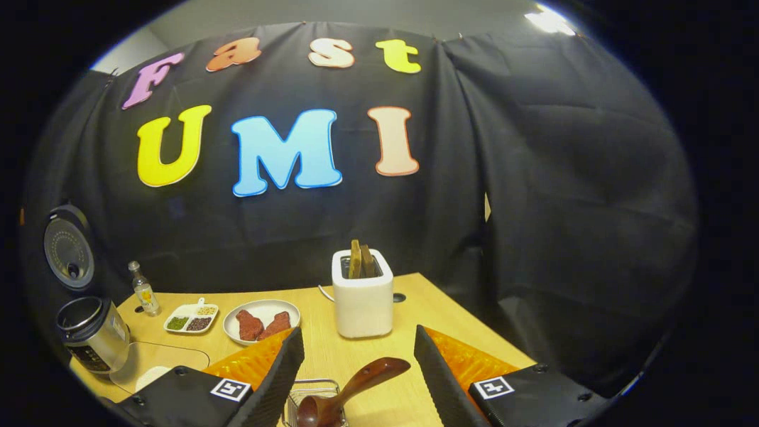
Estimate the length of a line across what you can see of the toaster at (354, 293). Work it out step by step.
True size ≈ 11.8 cm
Endpoints: (333, 294), (392, 292)
Size in the image = √((392 − 333)² + (294 − 292)²) = 59 px
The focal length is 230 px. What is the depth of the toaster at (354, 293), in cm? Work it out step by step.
Depth = focal length × true size / size in the image = 230 × 11.8 / 59 = 46.0 cm
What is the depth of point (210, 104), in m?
0.55
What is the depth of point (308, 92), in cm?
64.9
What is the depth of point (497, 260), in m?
0.78
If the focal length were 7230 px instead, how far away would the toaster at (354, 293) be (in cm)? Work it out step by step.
Depth = focal length × true size / size in the image = 7230 × 11.8 / 59 = 1446.0 cm
